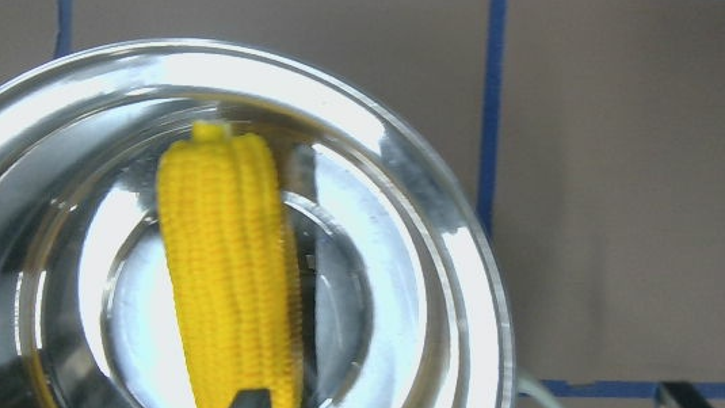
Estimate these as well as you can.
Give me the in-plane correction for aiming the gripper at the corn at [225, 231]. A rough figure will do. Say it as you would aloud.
ninety-seven millimetres to the left / nineteen millimetres up

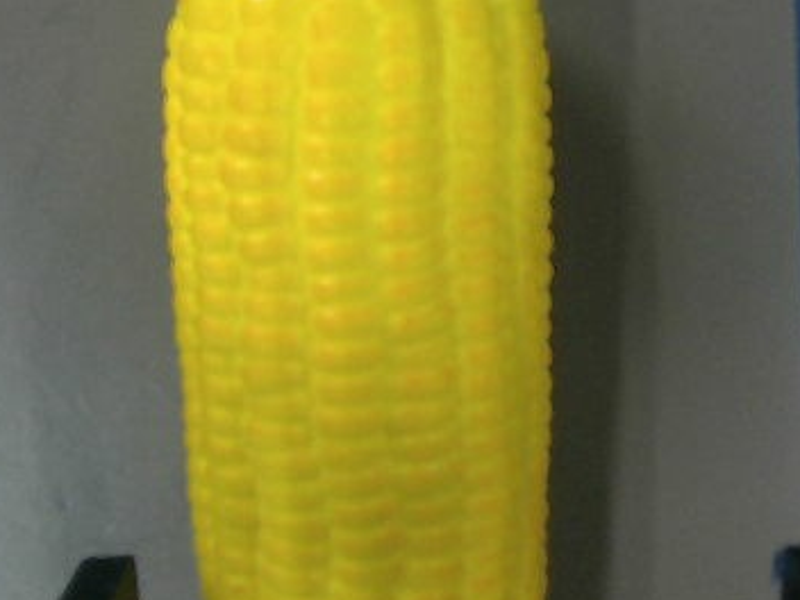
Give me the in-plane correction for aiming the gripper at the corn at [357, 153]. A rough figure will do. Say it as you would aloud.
fourteen millimetres to the left / sixty-seven millimetres up

